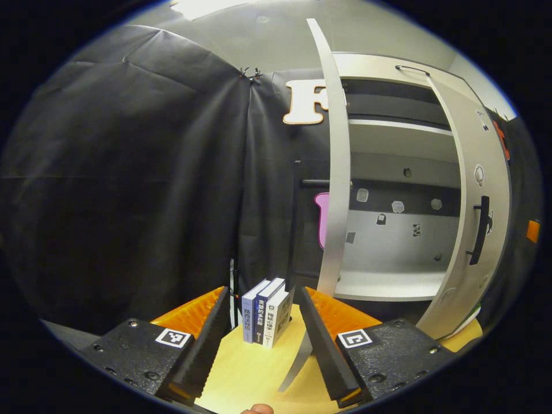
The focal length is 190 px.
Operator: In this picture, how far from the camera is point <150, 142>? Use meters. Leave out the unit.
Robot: 0.397
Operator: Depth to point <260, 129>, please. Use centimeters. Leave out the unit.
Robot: 78.7
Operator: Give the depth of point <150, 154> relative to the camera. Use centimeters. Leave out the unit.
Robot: 40.6
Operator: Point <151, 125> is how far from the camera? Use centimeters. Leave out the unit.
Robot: 38.4
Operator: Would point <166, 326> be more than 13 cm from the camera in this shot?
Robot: Nope.
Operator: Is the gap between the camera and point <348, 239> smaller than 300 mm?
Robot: Nope.
